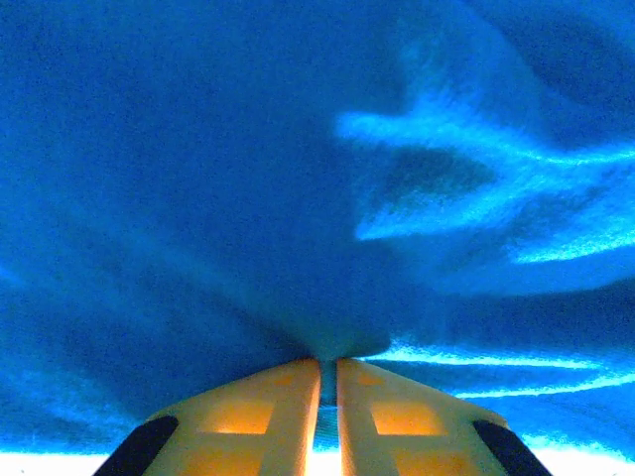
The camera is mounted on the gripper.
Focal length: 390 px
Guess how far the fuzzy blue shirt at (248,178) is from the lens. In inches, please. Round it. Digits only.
3
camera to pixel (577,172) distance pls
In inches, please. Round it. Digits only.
3
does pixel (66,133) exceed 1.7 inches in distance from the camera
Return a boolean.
True
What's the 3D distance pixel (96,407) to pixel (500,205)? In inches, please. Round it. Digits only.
4
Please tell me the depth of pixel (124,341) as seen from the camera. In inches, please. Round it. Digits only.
3
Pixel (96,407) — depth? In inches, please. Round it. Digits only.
3
